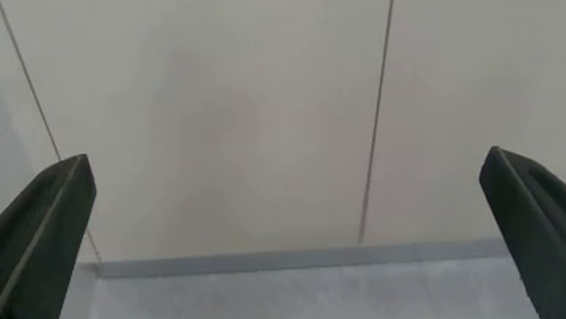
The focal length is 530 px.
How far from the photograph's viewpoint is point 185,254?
76.9cm

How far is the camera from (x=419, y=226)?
785 mm

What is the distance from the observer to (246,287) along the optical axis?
85.7 cm

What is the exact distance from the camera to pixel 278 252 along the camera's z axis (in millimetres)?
792

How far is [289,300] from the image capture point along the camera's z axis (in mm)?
843

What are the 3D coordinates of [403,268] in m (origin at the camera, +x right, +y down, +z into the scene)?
(0.204, 0.187, 0.893)

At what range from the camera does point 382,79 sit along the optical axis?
24.21 inches

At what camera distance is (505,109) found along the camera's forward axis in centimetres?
66.2

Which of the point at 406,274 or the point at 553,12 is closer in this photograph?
the point at 553,12

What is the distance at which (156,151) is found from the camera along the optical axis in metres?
0.644

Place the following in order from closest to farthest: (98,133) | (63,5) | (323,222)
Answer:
(63,5)
(98,133)
(323,222)

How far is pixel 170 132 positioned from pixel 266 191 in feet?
0.518

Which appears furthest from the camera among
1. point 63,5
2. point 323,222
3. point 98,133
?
point 323,222

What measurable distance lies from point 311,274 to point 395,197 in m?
0.226

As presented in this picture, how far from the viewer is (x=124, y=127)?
2.025 feet

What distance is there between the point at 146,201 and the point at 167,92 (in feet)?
0.575

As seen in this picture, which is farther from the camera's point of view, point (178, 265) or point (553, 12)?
point (178, 265)

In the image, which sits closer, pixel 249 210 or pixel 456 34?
pixel 456 34

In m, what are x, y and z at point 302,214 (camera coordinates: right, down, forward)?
(0.026, 0.078, 0.741)

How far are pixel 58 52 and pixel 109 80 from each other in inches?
2.38

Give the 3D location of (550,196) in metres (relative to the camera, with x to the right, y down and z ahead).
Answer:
(0.062, 0.009, 0.124)

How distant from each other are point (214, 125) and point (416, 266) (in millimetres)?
468

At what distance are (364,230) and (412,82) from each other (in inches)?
9.83
